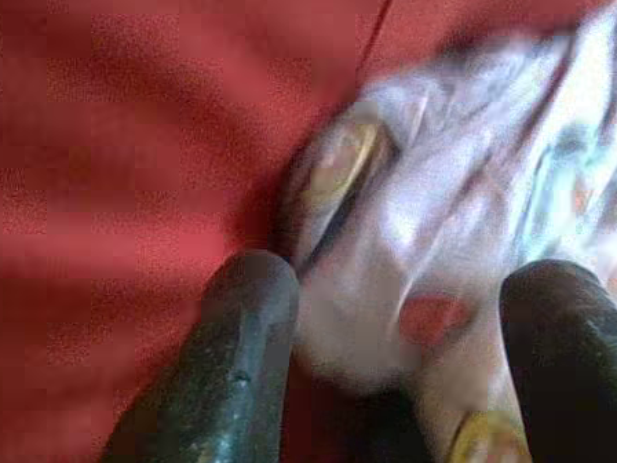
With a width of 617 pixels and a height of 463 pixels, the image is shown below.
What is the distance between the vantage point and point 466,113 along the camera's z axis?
1.294ft

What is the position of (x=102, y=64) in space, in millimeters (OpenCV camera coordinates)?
(-58, -47, 165)

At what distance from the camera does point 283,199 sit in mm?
334

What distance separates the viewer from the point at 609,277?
0.364 metres

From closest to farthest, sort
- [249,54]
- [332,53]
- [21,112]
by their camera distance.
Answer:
[21,112] → [249,54] → [332,53]

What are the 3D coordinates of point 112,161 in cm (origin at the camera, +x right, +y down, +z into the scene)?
(-6.8, -2.4, 20.0)

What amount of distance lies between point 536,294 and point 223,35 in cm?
14.3

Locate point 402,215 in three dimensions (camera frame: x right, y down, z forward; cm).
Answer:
(5.8, -1.0, 34.3)

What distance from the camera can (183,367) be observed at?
6.8 cm

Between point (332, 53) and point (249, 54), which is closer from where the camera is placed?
point (249, 54)

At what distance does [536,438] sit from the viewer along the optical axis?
0.084 metres

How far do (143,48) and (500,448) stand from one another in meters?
0.299

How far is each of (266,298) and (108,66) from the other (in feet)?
0.363

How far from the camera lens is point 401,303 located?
1.114ft

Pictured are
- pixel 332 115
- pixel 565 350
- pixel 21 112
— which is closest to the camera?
pixel 565 350

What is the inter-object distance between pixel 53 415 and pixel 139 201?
0.145 metres

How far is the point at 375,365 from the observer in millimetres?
369

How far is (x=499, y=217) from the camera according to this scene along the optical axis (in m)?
0.354

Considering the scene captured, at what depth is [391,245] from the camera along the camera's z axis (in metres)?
0.335

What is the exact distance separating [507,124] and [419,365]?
18.4 centimetres

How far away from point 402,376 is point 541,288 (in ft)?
1.009

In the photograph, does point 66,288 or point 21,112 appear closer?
point 21,112
